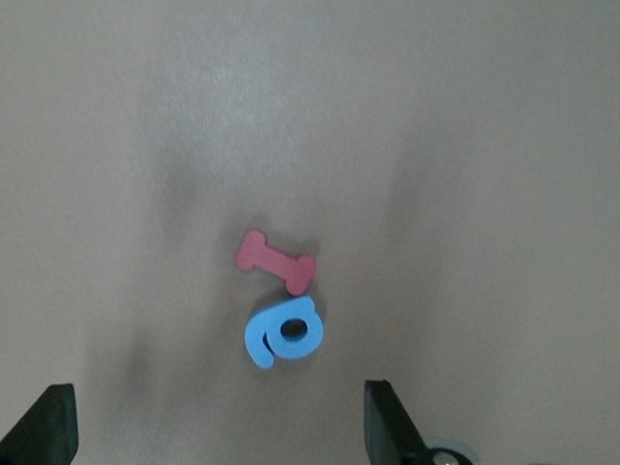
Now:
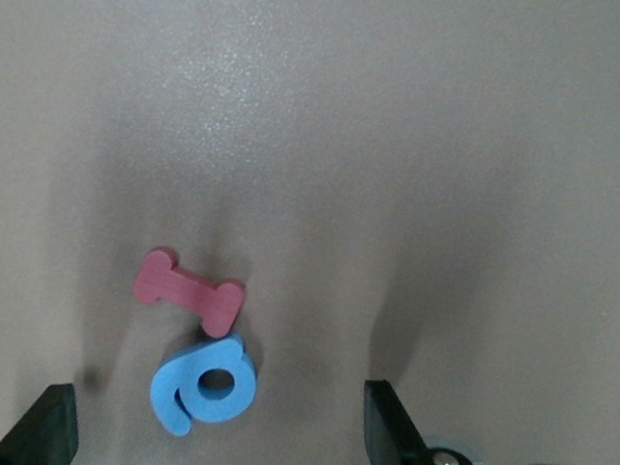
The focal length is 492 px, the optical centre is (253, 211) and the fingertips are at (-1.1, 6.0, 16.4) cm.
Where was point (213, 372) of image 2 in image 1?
[292, 321]
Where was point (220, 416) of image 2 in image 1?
[296, 354]
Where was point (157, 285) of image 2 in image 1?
[253, 256]
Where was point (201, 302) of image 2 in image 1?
[285, 269]
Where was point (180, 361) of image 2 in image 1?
[267, 313]
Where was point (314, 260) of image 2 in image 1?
[367, 242]
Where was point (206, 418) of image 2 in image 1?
[286, 355]
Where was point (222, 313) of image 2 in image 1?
[300, 277]
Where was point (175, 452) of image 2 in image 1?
[258, 383]
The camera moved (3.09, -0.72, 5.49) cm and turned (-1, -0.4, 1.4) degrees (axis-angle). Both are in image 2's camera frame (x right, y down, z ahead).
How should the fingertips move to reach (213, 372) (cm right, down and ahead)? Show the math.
Same point in image 1: (292, 321)
Lens distortion: small
Corrected for the turn = (292, 321) rotated by (1, 0.4, -1.4) degrees = (298, 311)
Disparity in x = 298 - 213 = 85 px
Pixels from centre = 298 - 253 = 45 px
Depth = (focal length * move right - pixels from centre * move ahead) / disparity = (492 * 3.09 - 45 * 5.49) / 85 = (1520.28 - 247.05) / 85 = 1273.23 / 85 = 15.0 cm
Right of the camera = (x - centre x) * depth / focal length = (213 - 253) * 15.0 / 492 = -1.2 cm
Down from the camera = (y - centre y) * depth / focal length = (372 - 211) * 15.0 / 492 = 4.9 cm
Offset = (right, down, depth) - fingertips = (-1.2, 4.9, 15.0) - (-1.1, 6.0, 16.4) = (-0.1, -1.1, -1.4) cm
Between the fingers? maybe
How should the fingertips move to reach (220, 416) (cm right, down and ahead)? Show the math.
Same point in image 1: (296, 354)
Lens distortion: small
Corrected for the turn = (296, 354) rotated by (1, 0.4, -1.4) degrees = (303, 344)
Disparity in x = 303 - 220 = 83 px
Pixels from centre = 303 - 253 = 50 px
Depth = (focal length * move right - pixels from centre * move ahead) / disparity = (492 * 3.09 - 50 * 5.49) / 83 = (1520.28 - 274.5) / 83 = 1245.78 / 83 = 15.0 cm
Right of the camera = (x - centre x) * depth / focal length = (220 - 253) * 15.0 / 492 = -1.0 cm
Down from the camera = (y - centre y) * depth / focal length = (416 - 211) * 15.0 / 492 = 6.2 cm
Offset = (right, down, depth) - fingertips = (-1.0, 6.2, 15.0) - (-1.1, 6.0, 16.4) = (0.1, 0.2, -1.4) cm
Between the fingers? yes
